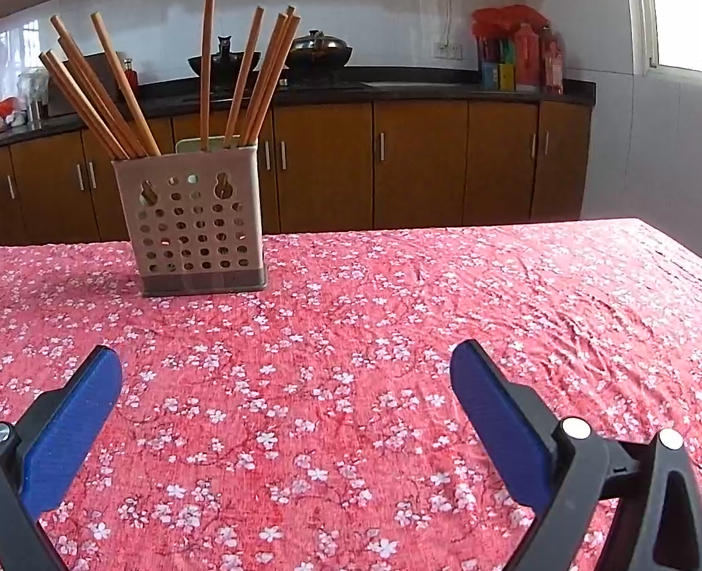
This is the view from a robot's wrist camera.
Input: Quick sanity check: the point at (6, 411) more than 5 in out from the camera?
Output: Yes.
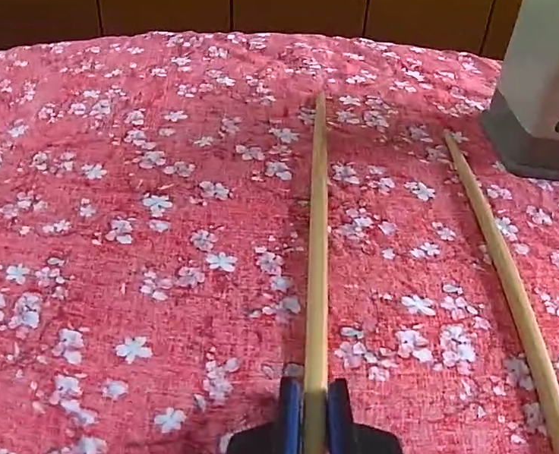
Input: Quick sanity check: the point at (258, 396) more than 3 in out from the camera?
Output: Yes.
